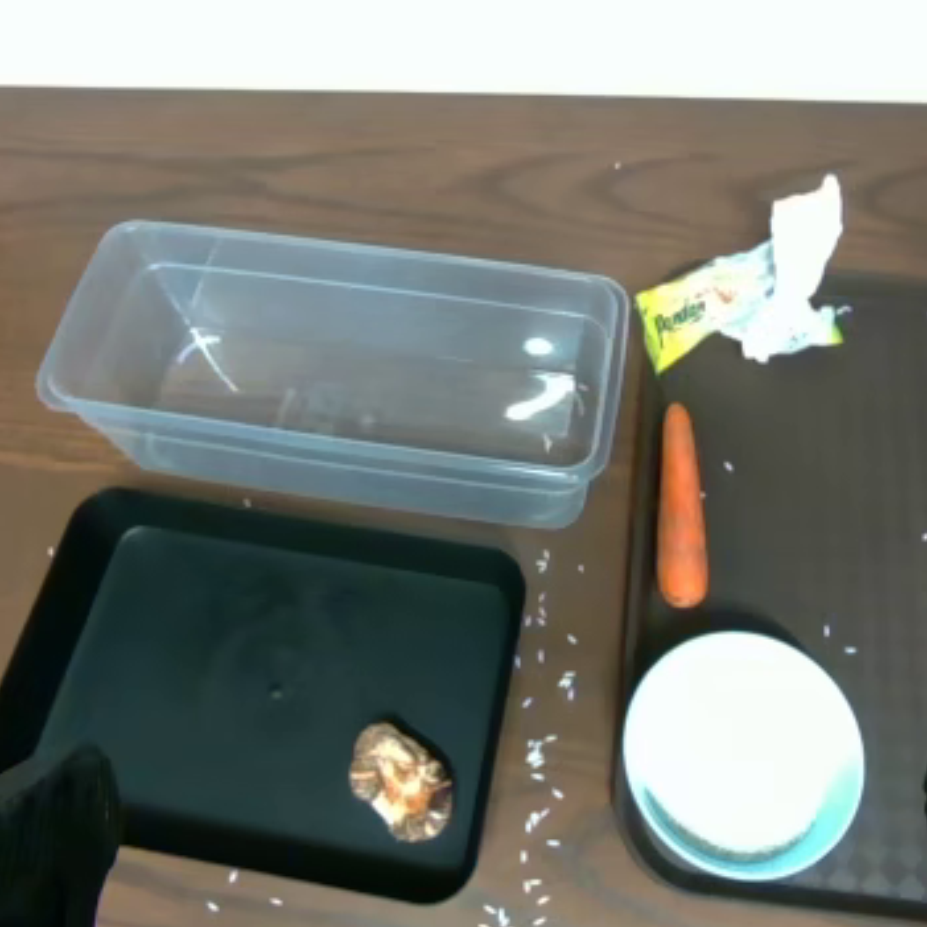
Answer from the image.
(1) Does the white bowl fit in 30 centimetres of space side to side? Return a boolean.
Solution: True
(2) Which is the more distant of the white bowl and the dark brown serving tray at (x=893, y=484)?
Solution: The dark brown serving tray.
